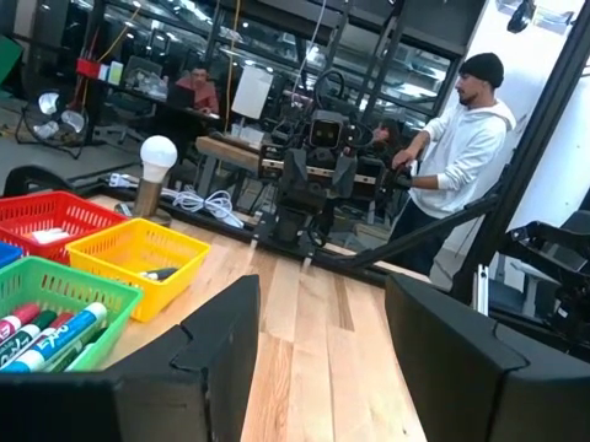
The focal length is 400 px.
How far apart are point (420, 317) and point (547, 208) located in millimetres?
3992

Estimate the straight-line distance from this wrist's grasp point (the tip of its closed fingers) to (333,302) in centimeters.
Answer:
54.4

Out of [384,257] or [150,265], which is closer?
[150,265]

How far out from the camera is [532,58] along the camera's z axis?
3977 millimetres

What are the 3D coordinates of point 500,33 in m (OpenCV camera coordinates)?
(2.099, -1.912, 4.069)

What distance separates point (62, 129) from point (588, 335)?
4.639 m

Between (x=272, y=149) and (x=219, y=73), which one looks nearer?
(x=272, y=149)

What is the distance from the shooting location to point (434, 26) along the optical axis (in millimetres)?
4564

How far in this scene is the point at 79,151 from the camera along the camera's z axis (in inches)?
169.42

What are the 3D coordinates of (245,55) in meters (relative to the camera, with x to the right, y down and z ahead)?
(-0.549, -1.812, 4.365)

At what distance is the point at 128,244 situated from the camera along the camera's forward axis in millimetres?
527

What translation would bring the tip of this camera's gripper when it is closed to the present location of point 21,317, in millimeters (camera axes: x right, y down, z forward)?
(-246, 64, 229)

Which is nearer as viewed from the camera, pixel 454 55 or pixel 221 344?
pixel 221 344

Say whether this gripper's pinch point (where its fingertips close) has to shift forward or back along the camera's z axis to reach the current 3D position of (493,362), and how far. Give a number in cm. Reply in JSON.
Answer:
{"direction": "back", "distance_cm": 4.8}

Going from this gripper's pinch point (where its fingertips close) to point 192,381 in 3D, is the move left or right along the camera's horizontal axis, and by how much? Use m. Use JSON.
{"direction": "left", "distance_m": 0.023}

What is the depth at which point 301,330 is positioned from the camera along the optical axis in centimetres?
51.9

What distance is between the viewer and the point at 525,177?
0.716 m

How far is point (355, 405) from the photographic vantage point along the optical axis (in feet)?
1.345

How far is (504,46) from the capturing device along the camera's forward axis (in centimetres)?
405.2

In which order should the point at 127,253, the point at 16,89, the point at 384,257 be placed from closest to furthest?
the point at 127,253 < the point at 384,257 < the point at 16,89

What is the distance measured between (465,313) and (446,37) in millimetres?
5243

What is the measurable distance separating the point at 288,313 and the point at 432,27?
491.6 centimetres

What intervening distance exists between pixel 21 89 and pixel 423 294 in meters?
5.791

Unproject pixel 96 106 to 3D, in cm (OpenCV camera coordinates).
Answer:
(-216.8, -125.3, 430.3)

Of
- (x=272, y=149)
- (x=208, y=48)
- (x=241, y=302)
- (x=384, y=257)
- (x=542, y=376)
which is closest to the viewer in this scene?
(x=542, y=376)

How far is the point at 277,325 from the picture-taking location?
0.511 meters

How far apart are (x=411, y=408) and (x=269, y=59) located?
14.627 feet
